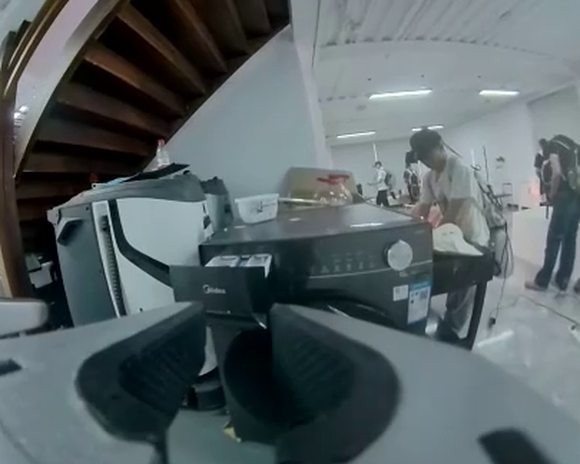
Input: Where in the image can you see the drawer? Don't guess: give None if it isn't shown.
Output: <228, 284>
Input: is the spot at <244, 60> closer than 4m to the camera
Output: yes
